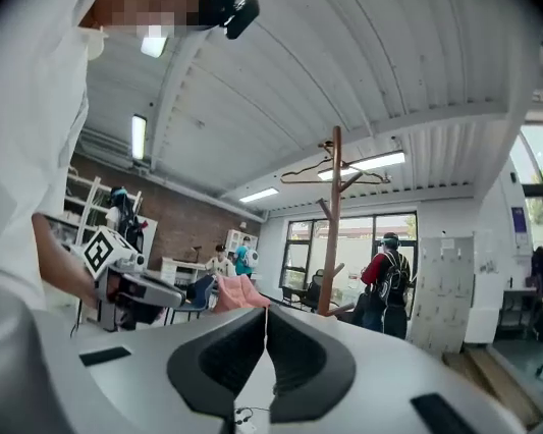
What is the distance between the camera and pixel (183, 173), in centimetres? Answer: 373
Depth to pixel (273, 260), please. (in centimetres) Answer: 483
Judging from the image, how far is pixel (350, 237) from pixel (203, 240), in centimetres? Answer: 409
